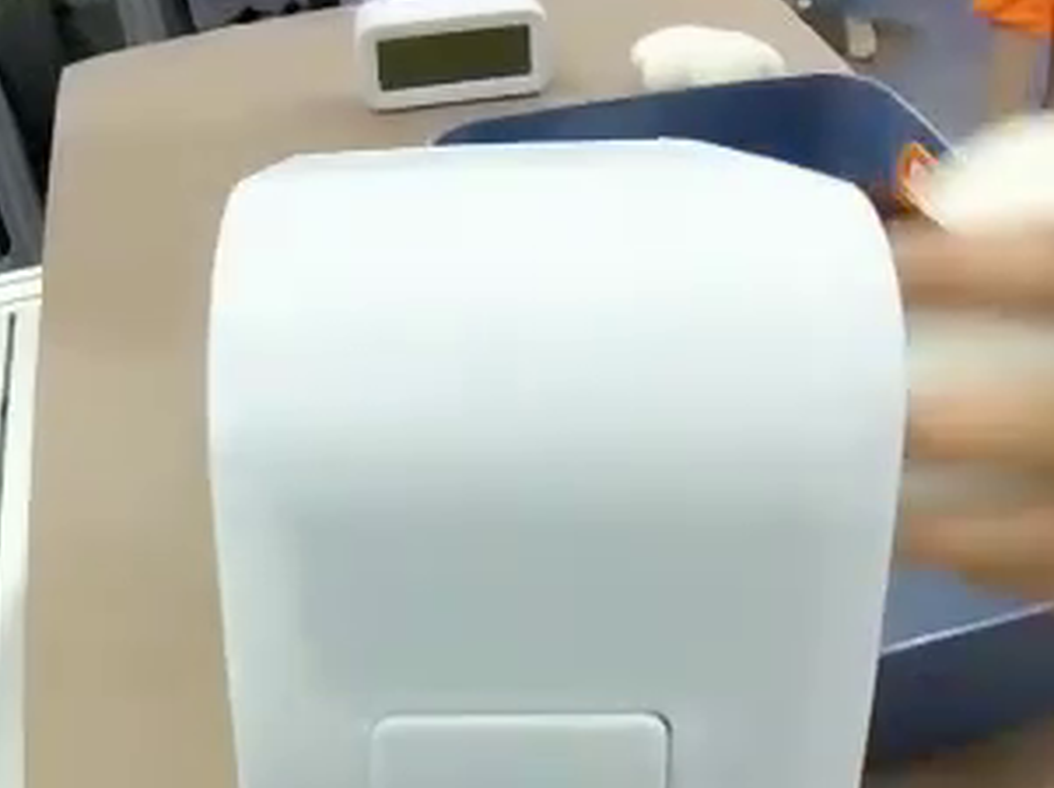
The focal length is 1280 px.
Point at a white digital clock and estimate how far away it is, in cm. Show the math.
Pixel: (474, 40)
Edges: (360, 58), (544, 35)
Size in the image = sqrt((544 - 360)^2 + (58 - 35)^2) = 185 px
Real size ≈ 13.0 cm
Depth = focal length * real size / size in the image = 1280 * 13.0 / 185 = 89.9 cm
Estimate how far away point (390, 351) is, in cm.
7.6
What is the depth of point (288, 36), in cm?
98.3
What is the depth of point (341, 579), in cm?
8.0
